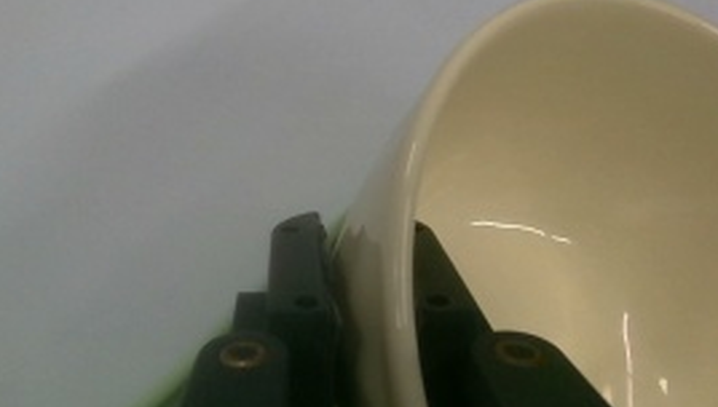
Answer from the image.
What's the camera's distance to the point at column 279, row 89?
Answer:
14.8 centimeters.
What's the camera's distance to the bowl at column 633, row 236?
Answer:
14.0 centimeters.
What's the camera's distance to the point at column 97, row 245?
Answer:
11.3 centimeters.
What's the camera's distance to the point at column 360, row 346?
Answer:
7.8 centimeters.
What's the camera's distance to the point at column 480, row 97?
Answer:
11.1 centimeters.
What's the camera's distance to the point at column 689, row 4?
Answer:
26.0 centimeters.
